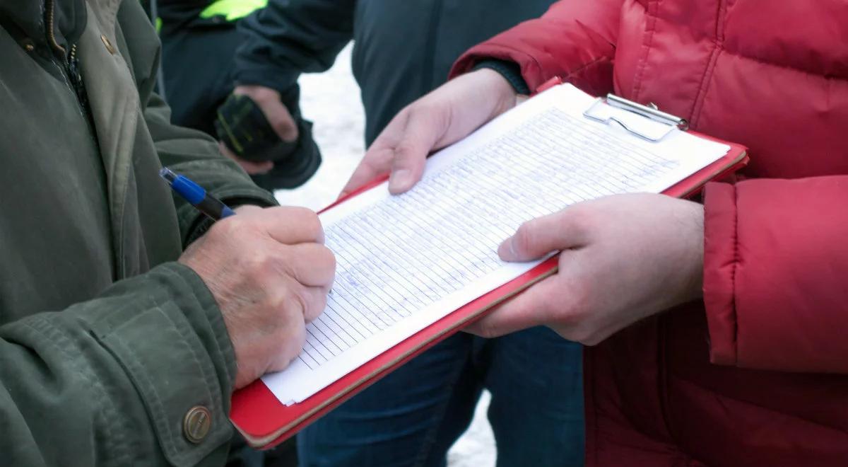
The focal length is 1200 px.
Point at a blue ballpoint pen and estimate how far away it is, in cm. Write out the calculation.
Pixel: (196, 195)
Edge pixels: (160, 170), (226, 216)
Size in the image = √((226 - 160)² + (216 - 170)²) = 80 px
True size ≈ 4.5 cm
Distance from the camera = focal length · true size / size in the image = 1200 · 4.5 / 80 = 67.5 cm
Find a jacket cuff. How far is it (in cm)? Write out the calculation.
Pixel: (721, 271)
Edge pixels: (719, 184), (724, 364)
Size in the image = √((724 - 719)² + (364 - 184)²) = 180 px
True size ≈ 9.3 cm
Distance from the camera = focal length · true size / size in the image = 1200 · 9.3 / 180 = 62.0 cm
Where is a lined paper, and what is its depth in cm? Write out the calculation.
Pixel: (466, 224)
Edge pixels: (266, 377), (683, 132)
Size in the image = √((683 - 266)² + (377 - 132)²) = 484 px
True size ≈ 28.0 cm
Distance from the camera = focal length · true size / size in the image = 1200 · 28.0 / 484 = 69.4 cm
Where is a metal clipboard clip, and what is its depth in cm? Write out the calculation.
Pixel: (637, 110)
Edge pixels: (590, 106), (687, 128)
Size in the image = √((687 - 590)² + (128 - 106)²) = 99 px
True size ≈ 6.0 cm
Distance from the camera = focal length · true size / size in the image = 1200 · 6.0 / 99 = 72.7 cm
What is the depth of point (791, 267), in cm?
60.4
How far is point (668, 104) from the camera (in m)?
0.721
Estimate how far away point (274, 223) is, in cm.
64.6
